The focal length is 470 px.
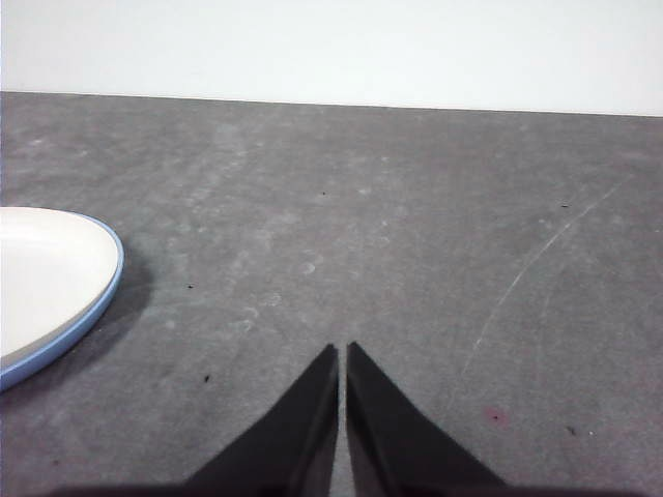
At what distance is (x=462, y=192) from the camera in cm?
46.4

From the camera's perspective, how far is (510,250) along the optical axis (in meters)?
0.38

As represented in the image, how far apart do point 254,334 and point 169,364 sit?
0.171 feet

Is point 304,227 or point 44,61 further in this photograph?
point 44,61

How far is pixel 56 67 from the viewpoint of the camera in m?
0.72

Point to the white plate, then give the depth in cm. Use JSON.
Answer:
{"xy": [41, 268], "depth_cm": 34.3}

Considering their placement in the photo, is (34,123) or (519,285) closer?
(519,285)

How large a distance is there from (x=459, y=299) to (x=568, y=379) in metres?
0.08

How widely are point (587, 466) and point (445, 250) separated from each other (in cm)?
18.8

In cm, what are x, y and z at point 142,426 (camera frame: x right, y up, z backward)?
(-10.1, -9.2, -24.0)

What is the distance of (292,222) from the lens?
0.41 meters

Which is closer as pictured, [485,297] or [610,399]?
[610,399]

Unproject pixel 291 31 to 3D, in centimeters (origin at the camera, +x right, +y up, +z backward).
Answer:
(-6.7, 29.9, -64.9)

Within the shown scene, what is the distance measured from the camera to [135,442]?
0.23 meters

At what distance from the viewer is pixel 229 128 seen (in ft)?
2.01

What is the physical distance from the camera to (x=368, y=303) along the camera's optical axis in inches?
12.64

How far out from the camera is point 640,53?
0.61 m

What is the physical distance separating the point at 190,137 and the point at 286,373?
1.355 feet
